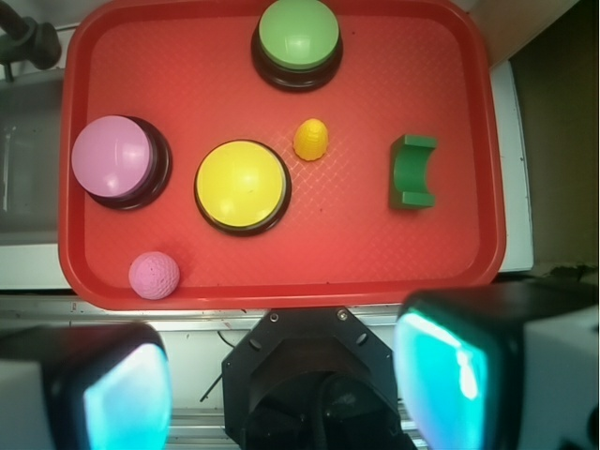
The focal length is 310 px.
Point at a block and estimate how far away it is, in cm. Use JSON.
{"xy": [412, 171], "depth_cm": 28.5}
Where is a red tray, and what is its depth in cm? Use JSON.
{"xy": [282, 292], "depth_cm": 28.4}
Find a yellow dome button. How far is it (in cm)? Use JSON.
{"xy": [242, 184], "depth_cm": 25.9}
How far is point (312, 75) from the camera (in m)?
0.284
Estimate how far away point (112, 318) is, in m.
0.294
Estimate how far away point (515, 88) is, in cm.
31.1
